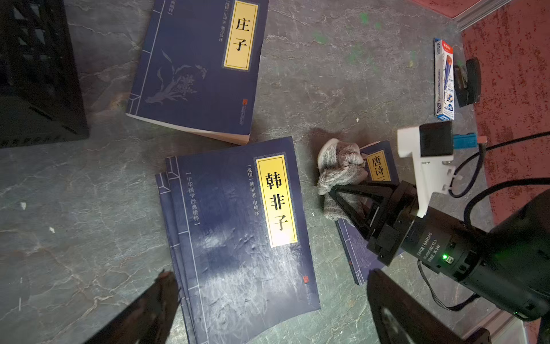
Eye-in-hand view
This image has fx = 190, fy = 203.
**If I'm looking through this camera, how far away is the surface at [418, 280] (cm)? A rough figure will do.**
Looks like 37 centimetres.

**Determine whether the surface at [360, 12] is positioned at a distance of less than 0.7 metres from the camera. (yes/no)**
yes

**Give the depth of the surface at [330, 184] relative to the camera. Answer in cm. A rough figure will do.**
Estimated at 26 centimetres.

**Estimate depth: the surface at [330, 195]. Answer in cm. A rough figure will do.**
Somewhere near 28 centimetres.

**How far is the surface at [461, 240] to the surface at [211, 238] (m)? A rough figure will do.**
~0.25 metres

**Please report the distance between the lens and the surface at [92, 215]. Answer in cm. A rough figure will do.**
Its depth is about 19 centimetres.

